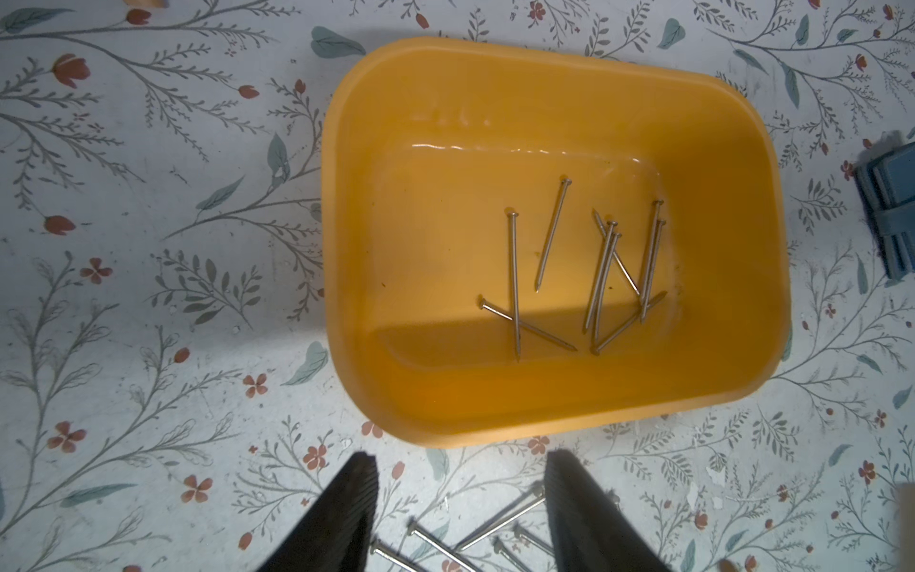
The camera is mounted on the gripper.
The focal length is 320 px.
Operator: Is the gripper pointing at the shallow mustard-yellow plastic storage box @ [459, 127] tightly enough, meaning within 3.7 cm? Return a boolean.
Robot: False
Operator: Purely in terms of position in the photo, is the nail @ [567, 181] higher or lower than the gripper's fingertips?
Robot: Higher
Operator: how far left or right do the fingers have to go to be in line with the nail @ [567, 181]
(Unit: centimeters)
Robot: 7.5 cm to the right
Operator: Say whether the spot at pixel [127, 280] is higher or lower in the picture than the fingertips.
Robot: Higher
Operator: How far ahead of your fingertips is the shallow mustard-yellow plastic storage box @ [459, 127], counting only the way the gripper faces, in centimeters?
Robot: 14.9 cm
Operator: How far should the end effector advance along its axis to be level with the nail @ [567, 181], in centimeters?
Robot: 16.1 cm
